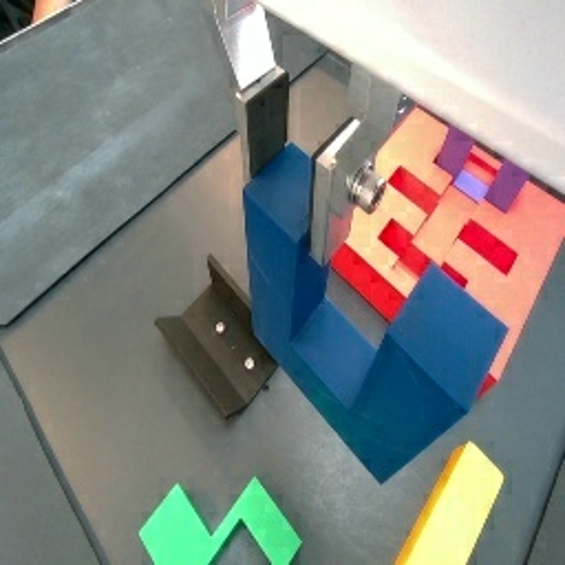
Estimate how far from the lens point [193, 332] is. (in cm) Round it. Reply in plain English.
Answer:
The camera sees point [193, 332] at a depth of 41 cm.
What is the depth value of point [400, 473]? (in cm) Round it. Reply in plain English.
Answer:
Point [400, 473] has a depth from the camera of 36 cm.
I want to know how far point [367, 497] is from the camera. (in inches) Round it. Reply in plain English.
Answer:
In this image, the depth of point [367, 497] is roughly 14 in.
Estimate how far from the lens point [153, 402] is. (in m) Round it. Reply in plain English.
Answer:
Point [153, 402] has a depth from the camera of 0.39 m.
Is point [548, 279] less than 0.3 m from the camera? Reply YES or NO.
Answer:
NO.
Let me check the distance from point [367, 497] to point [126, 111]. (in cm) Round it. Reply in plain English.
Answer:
The actual distance between point [367, 497] and point [126, 111] is close to 48 cm.
